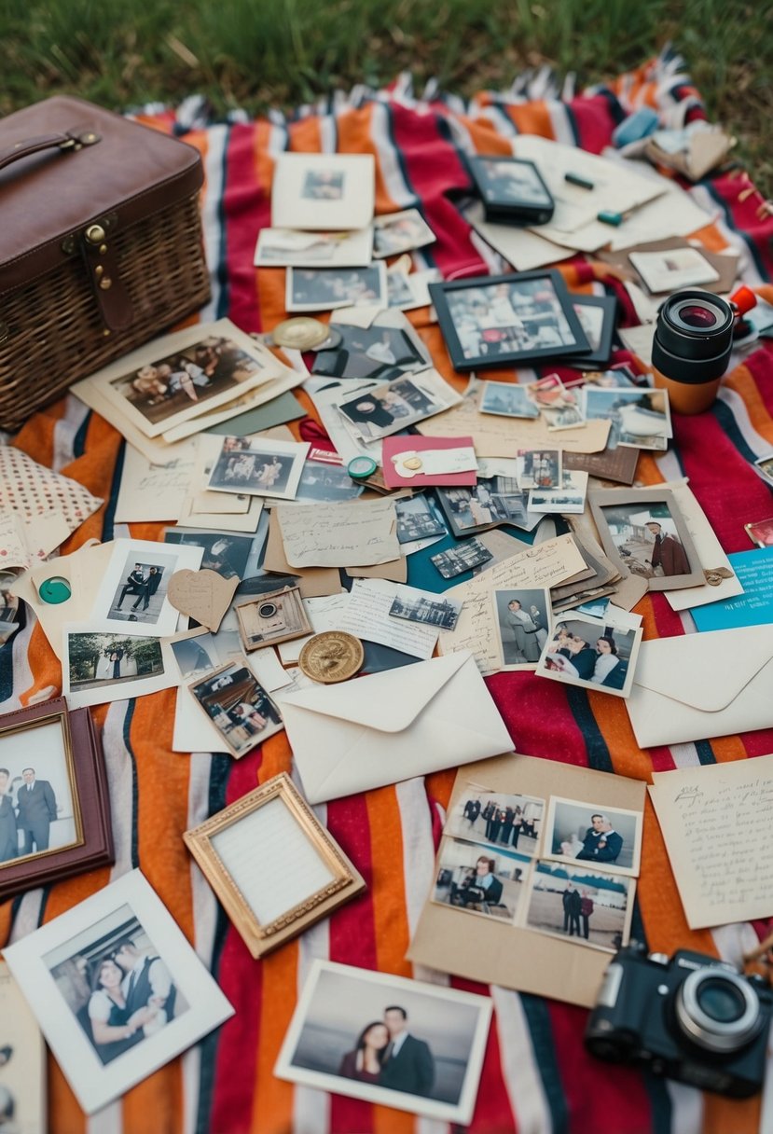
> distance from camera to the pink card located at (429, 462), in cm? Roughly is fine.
129 centimeters
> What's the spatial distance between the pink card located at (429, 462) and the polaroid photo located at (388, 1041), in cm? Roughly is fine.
53 centimeters
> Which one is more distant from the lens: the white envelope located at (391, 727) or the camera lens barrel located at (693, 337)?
the camera lens barrel
